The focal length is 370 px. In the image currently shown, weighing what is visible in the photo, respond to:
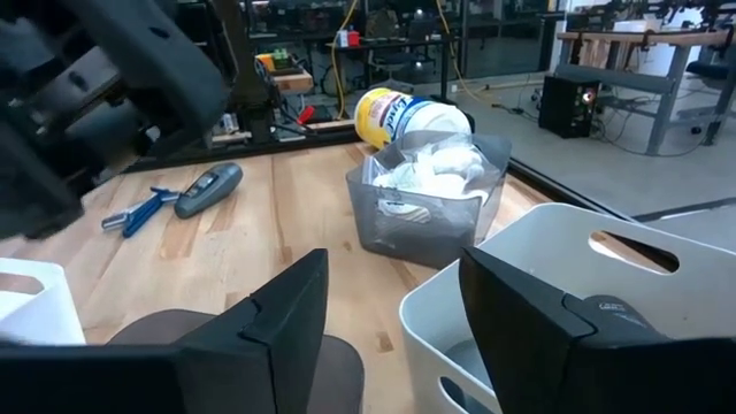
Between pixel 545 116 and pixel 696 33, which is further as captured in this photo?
pixel 545 116

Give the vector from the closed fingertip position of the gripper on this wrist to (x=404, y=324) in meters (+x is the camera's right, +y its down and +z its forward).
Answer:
(0.010, 0.045, 0.088)

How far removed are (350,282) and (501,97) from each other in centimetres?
506.0

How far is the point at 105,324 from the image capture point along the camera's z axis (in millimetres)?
326

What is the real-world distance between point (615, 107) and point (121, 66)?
13.273 feet

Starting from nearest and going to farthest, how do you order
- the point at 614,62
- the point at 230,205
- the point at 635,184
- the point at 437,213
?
the point at 437,213, the point at 230,205, the point at 635,184, the point at 614,62

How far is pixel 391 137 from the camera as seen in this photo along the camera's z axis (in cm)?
57.8

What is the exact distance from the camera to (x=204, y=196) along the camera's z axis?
0.50 meters

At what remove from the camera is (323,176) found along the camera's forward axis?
608 millimetres

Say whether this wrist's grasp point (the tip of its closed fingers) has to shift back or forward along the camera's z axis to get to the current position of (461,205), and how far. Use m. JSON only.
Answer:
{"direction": "forward", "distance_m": 0.224}

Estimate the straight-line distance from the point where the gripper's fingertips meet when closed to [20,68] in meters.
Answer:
0.13

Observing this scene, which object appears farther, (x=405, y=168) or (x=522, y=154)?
(x=522, y=154)

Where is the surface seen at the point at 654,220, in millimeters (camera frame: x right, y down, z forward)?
(1632, 89, 2094)

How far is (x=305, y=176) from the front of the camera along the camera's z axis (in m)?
0.61

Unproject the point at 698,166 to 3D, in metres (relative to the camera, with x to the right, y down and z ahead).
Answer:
(2.448, -0.281, 2.727)

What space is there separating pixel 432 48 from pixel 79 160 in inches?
195.46

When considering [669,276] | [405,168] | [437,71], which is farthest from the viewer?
[437,71]

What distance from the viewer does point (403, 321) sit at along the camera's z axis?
0.20 m

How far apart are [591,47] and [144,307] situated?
4.27 m

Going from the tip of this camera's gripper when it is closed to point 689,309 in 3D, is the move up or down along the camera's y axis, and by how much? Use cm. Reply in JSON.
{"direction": "down", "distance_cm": 5.4}

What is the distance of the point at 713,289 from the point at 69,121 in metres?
0.35

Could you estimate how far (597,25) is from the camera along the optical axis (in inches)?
138.63

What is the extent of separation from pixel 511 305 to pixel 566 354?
0.02 metres

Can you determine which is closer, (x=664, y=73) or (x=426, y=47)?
(x=664, y=73)

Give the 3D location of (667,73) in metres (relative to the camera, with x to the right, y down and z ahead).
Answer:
(2.433, -1.059, 2.988)

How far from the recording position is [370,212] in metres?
0.37

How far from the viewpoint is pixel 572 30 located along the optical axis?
354.6 cm
